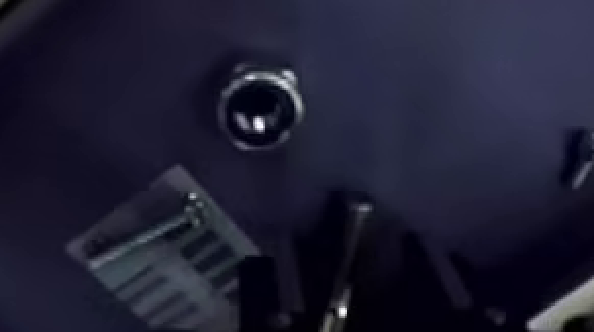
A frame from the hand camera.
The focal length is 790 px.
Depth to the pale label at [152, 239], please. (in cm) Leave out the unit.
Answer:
18.3
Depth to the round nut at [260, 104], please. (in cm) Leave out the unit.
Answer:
16.4
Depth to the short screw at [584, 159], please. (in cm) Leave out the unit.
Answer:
18.6
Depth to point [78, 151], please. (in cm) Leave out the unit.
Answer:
17.0
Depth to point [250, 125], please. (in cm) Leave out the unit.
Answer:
16.4
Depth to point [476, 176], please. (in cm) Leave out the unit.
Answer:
18.8
